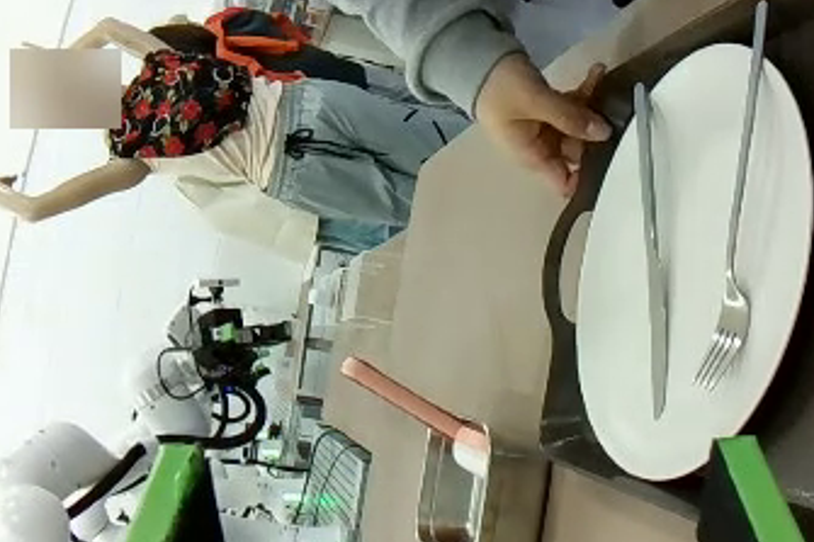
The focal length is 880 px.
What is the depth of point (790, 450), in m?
0.399
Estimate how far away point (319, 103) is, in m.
1.963
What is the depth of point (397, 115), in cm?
204.0
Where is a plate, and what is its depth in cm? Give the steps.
Pixel: (701, 100)
Edges: (657, 480), (733, 45)
Apparent size = sqrt((733 - 657)^2 + (480 - 45)^2) = 442 px
Real size: about 25.4 cm
Depth = focal length * real size / apparent size = 880 * 25.4 / 442 = 50.6 cm
